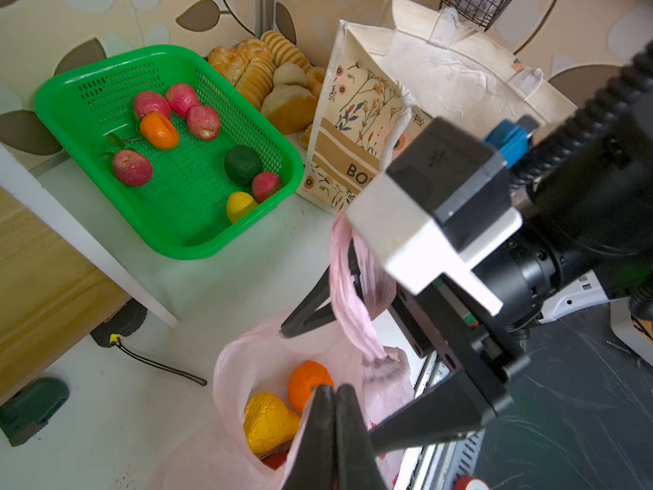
<question>I'm trying to tell which is farther from the camera, the surface at x=523, y=468 or the yellow pear-like fruit @ x=269, y=422.</question>
<answer>the surface at x=523, y=468</answer>
<question>I'm trying to tell which is farther from the camera, the surface at x=26, y=472 or the surface at x=307, y=47.</question>
<answer>the surface at x=307, y=47</answer>
<question>I'm trying to tell which is farther from the camera, the surface at x=17, y=282 or the surface at x=107, y=385.</question>
<answer>the surface at x=107, y=385</answer>
